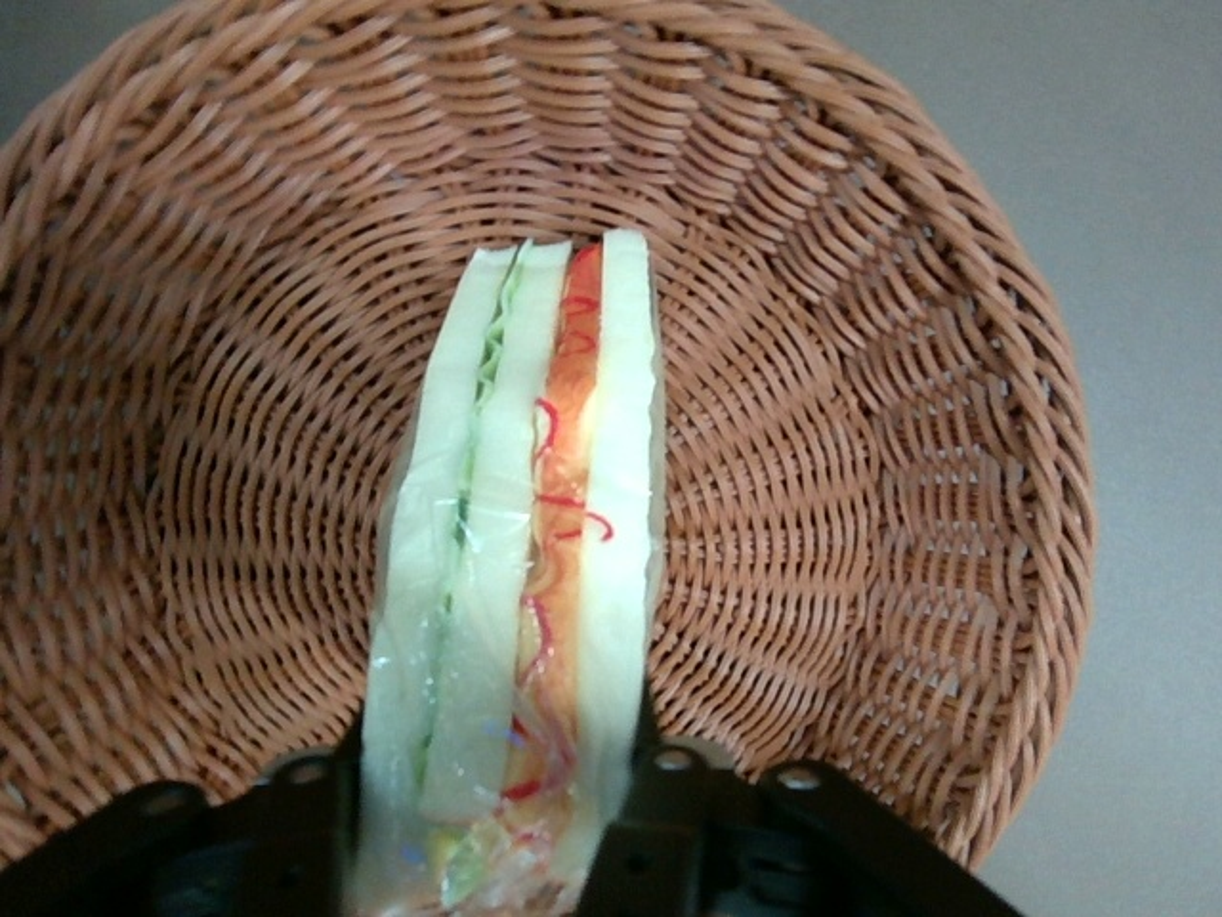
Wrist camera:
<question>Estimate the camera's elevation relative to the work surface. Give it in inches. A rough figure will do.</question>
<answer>~9 in</answer>
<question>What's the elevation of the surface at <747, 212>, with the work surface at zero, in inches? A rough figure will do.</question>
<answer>~1 in</answer>
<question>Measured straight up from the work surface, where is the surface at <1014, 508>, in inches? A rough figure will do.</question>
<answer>~2 in</answer>
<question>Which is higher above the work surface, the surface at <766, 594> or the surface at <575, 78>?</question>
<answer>the surface at <575, 78></answer>
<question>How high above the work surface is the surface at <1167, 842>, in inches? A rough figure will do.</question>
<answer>~0 in</answer>
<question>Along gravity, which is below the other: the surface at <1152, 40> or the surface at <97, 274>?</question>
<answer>the surface at <1152, 40></answer>
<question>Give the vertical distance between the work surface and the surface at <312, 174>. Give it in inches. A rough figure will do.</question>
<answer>~1 in</answer>
